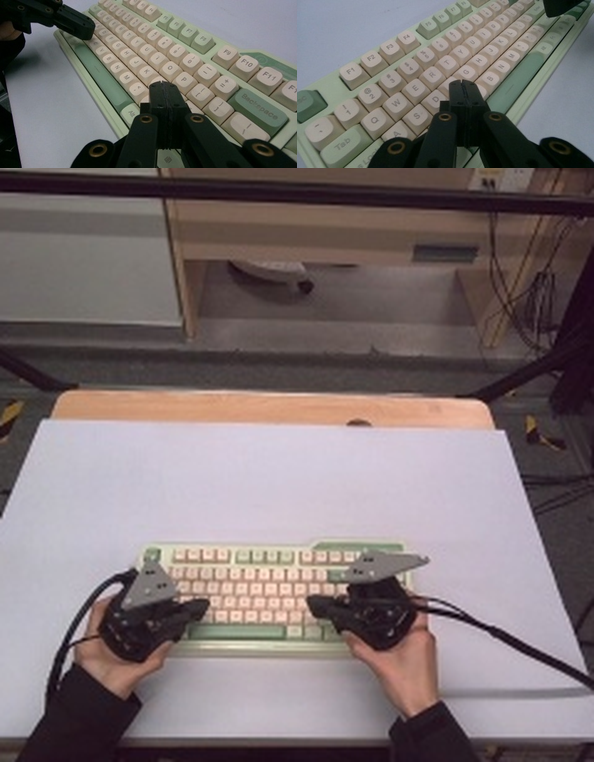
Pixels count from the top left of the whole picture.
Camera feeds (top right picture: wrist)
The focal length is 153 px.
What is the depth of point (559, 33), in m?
0.173
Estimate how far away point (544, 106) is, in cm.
15.3
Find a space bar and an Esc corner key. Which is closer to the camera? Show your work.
Space bar: at (517, 80), depth ≈ 13.5 cm
Esc corner key: at (308, 105), depth ≈ 10.6 cm
Depths: 10.6 < 13.5
Answer: Esc corner key
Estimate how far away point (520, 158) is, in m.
0.046
